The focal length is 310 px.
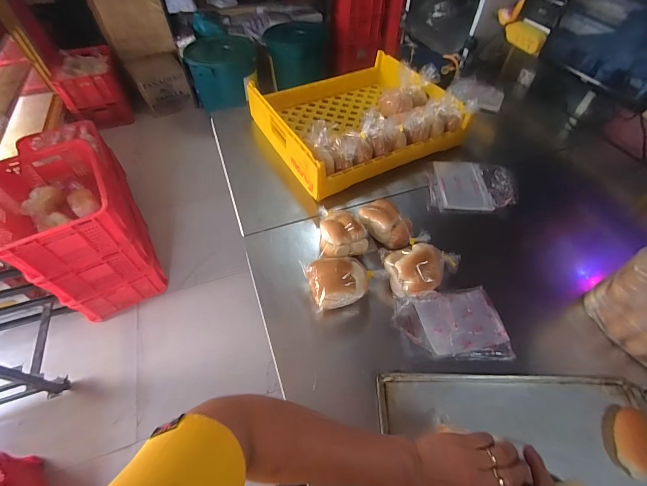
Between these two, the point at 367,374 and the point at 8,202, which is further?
the point at 8,202

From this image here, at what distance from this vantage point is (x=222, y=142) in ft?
3.37

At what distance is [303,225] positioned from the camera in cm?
78.9

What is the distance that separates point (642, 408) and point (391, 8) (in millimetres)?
2731

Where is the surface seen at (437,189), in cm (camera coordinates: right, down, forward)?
(32.3, -15.2, 87.0)

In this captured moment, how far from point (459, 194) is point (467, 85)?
0.67 metres

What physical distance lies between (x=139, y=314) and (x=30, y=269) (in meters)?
0.44

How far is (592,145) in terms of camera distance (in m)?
1.10

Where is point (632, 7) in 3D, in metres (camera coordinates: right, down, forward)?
(0.945, -0.719, 0.945)

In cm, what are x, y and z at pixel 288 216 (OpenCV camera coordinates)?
(-9.1, -7.0, 80.9)

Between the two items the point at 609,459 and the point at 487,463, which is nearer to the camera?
the point at 487,463

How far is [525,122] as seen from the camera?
130.4cm

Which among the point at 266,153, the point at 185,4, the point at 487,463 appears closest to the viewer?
the point at 487,463

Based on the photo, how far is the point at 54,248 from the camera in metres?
1.06

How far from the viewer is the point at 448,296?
2.049 feet

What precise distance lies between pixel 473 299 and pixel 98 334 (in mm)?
1495

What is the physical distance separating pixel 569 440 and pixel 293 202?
0.72 m

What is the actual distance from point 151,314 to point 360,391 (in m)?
1.13

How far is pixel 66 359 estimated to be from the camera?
1.27m

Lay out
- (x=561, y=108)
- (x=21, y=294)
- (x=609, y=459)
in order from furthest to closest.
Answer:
1. (x=21, y=294)
2. (x=561, y=108)
3. (x=609, y=459)

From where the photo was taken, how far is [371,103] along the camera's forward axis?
1154mm

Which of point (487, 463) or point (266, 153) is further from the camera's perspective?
point (266, 153)

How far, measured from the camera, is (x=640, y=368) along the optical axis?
1.928 ft
